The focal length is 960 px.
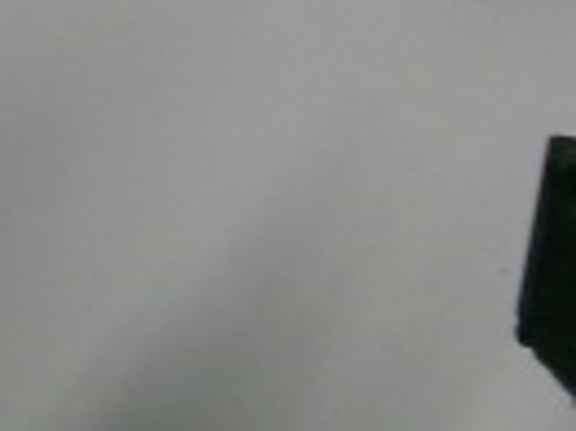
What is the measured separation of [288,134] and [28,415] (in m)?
0.072

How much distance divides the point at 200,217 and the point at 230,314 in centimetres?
1.9

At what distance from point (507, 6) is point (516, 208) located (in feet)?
0.162

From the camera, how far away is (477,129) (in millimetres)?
196

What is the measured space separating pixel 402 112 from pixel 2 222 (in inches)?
3.17

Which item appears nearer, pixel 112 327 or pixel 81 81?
pixel 112 327

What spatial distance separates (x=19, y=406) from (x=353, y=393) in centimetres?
5.4

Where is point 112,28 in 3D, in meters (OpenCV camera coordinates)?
(-0.035, -0.038, 0.188)

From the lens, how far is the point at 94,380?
0.154 m

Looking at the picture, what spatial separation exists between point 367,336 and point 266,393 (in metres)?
0.021

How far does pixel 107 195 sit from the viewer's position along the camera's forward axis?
17.0 cm

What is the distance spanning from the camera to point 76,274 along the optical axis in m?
0.162

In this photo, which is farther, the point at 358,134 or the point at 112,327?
the point at 358,134

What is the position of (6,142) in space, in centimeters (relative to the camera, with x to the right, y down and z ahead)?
(-5.2, -1.3, 17.1)

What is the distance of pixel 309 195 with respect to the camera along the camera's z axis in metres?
0.180

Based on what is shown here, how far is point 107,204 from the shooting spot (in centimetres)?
16.9

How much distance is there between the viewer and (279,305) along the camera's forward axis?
6.62 inches

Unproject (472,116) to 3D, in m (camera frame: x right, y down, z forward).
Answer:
(0.035, -0.020, 0.197)

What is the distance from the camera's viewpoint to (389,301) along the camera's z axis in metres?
0.173

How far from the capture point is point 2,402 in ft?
0.488
